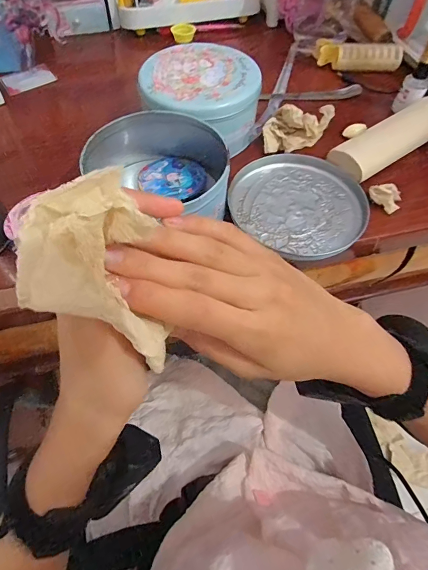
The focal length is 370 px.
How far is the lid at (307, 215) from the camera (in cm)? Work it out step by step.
Endpoints: (227, 207), (370, 207)
Physical size ≈ 14.6 cm
Size in pixels = 370 - 227 = 143 px
Distance = focal length · physical size / size in pixels = 370 · 14.6 / 143 = 37.8 cm
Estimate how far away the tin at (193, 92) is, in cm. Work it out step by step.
Endpoints: (144, 62), (253, 127)
Physical size ≈ 14.2 cm
Size in pixels = √((253 - 144)² + (127 - 62)²) = 127 px
Distance = focal length · physical size / size in pixels = 370 · 14.2 / 127 = 41.4 cm
